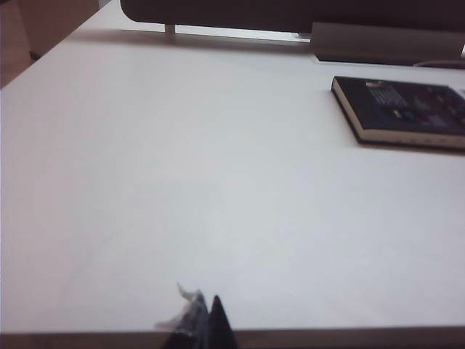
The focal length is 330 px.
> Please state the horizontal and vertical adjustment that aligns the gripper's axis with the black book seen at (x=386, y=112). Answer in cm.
right 20.5 / down 6.3
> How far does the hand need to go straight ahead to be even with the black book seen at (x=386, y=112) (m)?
0.370
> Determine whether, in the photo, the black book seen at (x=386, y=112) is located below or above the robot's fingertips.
above
